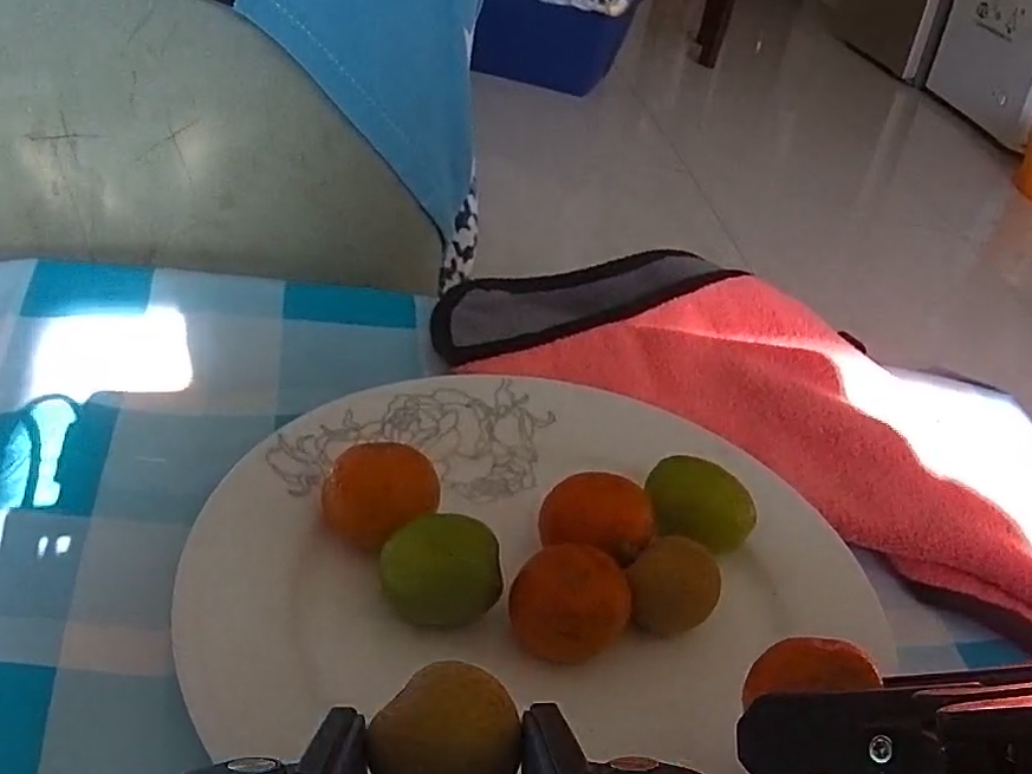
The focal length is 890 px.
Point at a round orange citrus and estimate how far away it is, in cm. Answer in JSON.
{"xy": [380, 485], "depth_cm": 24.5}
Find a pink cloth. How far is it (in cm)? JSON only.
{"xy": [734, 357], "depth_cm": 33.2}
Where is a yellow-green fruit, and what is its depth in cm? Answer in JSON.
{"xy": [446, 741], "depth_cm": 13.8}
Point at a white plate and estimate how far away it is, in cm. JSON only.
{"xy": [287, 629], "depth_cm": 23.0}
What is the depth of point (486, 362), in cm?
32.8
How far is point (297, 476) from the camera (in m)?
0.267
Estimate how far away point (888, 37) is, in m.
2.542
